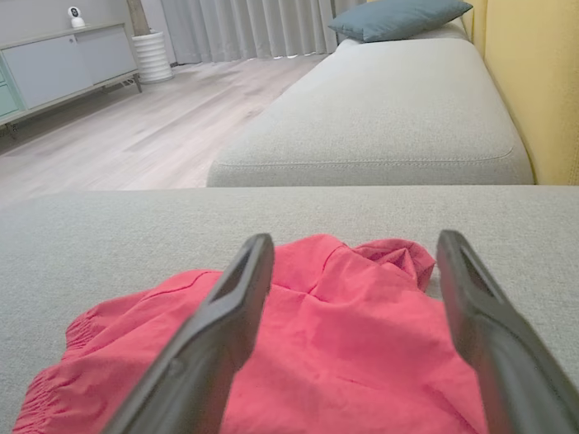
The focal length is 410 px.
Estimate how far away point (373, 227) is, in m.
0.385
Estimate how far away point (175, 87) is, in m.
3.070
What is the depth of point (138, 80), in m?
3.080
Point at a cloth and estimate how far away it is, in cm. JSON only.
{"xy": [354, 399], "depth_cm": 19.0}
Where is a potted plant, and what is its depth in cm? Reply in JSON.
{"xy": [148, 44], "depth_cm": 319.5}
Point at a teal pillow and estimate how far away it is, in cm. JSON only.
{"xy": [394, 17], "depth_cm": 160.6}
